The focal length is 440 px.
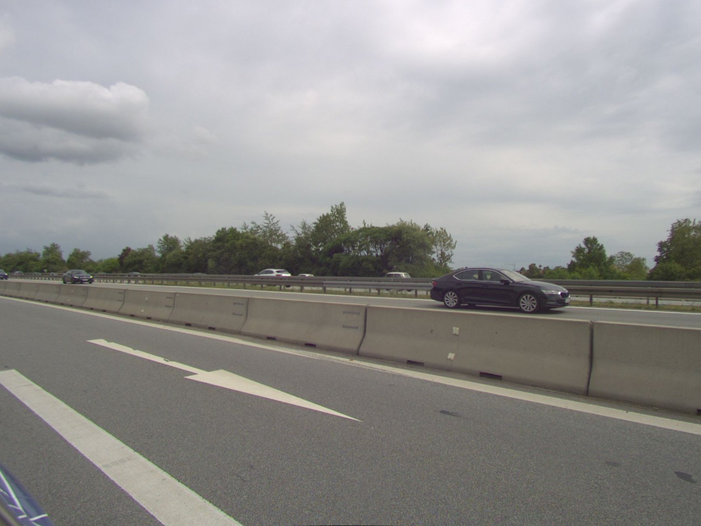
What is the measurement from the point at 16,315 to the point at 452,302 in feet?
48.6

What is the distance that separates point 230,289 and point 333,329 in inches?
981

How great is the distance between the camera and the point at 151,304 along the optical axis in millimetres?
13082

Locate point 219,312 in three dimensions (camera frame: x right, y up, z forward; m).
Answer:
(-3.16, -1.17, 10.57)

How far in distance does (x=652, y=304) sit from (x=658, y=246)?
55106 millimetres

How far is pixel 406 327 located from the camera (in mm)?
6915

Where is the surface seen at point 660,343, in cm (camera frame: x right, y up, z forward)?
(331, -84, 468)

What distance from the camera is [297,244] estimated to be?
77319 mm

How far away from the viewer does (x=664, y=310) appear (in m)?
14.2

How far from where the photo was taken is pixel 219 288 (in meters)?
32.1

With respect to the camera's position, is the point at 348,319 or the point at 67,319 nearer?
the point at 348,319

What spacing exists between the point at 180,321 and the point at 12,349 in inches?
152

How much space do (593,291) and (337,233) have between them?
5528 centimetres

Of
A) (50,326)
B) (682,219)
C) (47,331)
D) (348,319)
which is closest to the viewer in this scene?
(348,319)

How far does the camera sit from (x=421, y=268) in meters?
53.6

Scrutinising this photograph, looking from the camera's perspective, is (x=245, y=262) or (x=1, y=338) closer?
(x=1, y=338)

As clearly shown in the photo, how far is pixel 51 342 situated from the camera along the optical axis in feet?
29.3

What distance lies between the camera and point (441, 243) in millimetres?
60109

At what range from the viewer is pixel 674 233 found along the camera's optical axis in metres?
57.9

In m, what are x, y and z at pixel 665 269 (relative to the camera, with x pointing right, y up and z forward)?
(38.18, -0.73, 53.10)

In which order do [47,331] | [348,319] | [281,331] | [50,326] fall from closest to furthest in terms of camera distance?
1. [348,319]
2. [281,331]
3. [47,331]
4. [50,326]

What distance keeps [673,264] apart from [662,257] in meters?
9.18

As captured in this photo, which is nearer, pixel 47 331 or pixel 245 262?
pixel 47 331
